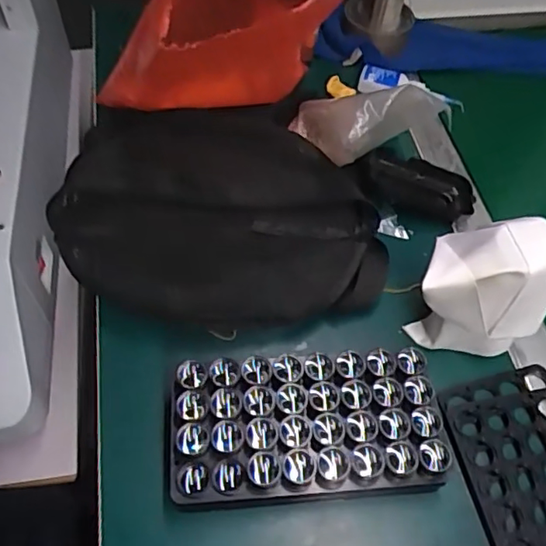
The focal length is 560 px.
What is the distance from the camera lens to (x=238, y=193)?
51.7cm

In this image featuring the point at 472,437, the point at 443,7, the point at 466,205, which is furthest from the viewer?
the point at 443,7

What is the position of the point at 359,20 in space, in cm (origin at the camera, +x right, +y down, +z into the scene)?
(10.5, -30.6, 67.7)

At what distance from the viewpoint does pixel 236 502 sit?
0.375 meters

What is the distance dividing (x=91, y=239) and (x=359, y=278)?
0.802 feet

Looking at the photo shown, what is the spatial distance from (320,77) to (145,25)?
26.5cm

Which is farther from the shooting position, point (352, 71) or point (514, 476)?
point (352, 71)

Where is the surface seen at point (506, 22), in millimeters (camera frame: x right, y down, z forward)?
(325, -348, 775)

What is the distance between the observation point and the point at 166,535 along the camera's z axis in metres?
0.395

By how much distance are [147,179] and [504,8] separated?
0.581 metres

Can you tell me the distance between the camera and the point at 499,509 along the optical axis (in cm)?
40.7

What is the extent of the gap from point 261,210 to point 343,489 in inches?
9.81

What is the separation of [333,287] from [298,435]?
5.78 inches

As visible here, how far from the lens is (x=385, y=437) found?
390 mm

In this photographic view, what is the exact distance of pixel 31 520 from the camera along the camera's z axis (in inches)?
22.69

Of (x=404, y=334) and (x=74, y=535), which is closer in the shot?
(x=404, y=334)

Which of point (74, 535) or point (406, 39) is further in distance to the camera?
point (406, 39)

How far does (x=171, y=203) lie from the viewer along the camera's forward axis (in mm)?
526

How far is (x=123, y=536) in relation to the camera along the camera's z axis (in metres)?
0.390

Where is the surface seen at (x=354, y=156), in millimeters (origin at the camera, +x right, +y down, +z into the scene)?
(83, -119, 568)

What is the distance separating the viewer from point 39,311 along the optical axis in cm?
62.4

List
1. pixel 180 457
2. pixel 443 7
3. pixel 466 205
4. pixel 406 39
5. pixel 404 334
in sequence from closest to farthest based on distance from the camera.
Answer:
pixel 180 457 < pixel 404 334 < pixel 466 205 < pixel 406 39 < pixel 443 7

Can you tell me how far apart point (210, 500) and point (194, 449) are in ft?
0.114
